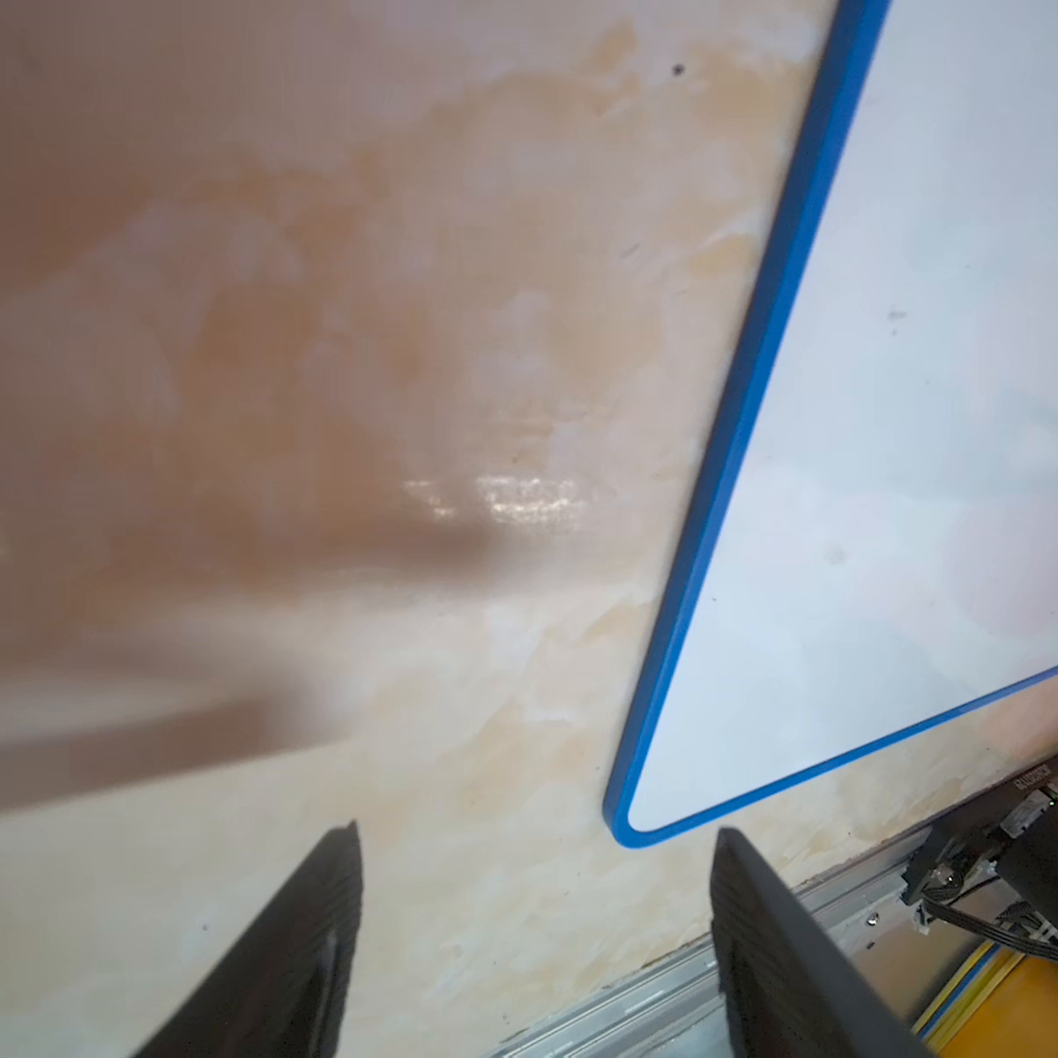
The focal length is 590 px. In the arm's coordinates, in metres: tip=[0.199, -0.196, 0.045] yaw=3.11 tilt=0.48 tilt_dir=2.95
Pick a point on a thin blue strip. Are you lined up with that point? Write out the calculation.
Thin blue strip: at (815, 167)
Where the gripper would land: (467, 708)
Error right in the image ≈ 0.063 m
Error up in the image ≈ 0.088 m
Image right, in the arm's axes = (cos(yaw), sin(yaw)) = (cos(3.11), sin(3.11)) = (-1.000, 0.032)
Image up, in the arm's axes = (-sin(yaw), cos(yaw)) = (-0.032, -1.000)
Move = error right × image right + error up × image up = 0.063 × (-1.000, 0.032) + 0.088 × (-0.032, -1.000) = (-0.066, -0.086) m
Goal = tip + move = (0.199, -0.196) + (-0.066, -0.086) = (0.133, -0.282) m
Length of the move = √((-0.066)² + (-0.086)²) = 0.108 m
Lined up (within 0.02 m)? 0.108 ≥ 0.02, so no
